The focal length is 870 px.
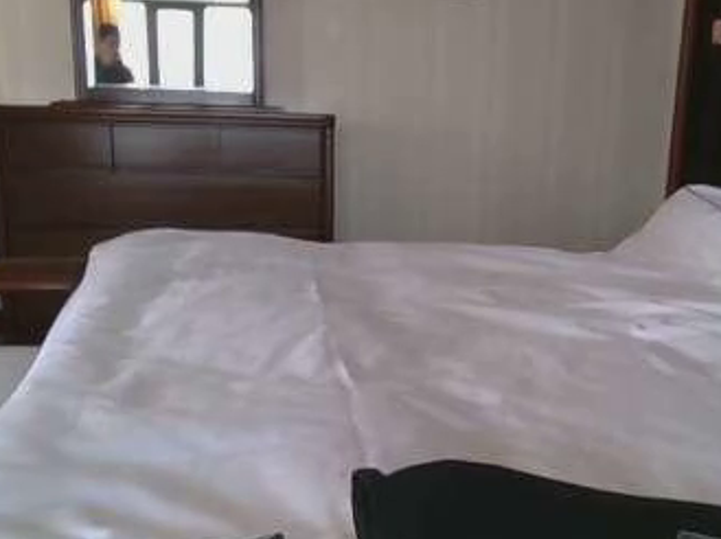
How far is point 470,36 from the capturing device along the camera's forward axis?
365.5 centimetres

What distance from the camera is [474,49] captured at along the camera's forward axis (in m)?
3.664

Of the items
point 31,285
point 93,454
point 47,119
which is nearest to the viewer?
point 93,454

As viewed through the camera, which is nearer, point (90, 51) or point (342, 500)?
point (342, 500)

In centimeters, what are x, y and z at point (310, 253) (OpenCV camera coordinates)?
(-8.4, -2.6, 152.7)

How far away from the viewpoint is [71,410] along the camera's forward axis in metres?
0.689

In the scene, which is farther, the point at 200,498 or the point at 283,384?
the point at 283,384

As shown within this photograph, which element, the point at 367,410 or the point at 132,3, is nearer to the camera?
the point at 367,410

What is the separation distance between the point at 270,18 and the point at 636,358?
9.651 ft

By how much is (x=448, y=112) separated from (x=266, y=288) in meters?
2.672

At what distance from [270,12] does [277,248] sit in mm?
2232

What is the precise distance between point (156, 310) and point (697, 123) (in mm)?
3195

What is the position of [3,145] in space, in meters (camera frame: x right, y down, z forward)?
(-1.173, -0.400, 3.013)

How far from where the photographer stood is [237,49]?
3.495 m

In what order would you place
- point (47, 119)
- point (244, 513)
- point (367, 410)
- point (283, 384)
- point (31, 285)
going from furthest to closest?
point (47, 119) → point (31, 285) → point (283, 384) → point (367, 410) → point (244, 513)

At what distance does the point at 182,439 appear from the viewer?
2.048 feet

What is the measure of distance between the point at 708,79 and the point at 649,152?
38.6 cm

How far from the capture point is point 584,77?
374.7cm

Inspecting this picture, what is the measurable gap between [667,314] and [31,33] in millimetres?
3009

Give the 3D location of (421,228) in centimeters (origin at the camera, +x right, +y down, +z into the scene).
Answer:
(27.2, -16.9, 377.0)

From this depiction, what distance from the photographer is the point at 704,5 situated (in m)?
3.625

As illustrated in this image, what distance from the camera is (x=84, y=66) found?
3.407m

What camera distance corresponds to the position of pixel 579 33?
3.716 m
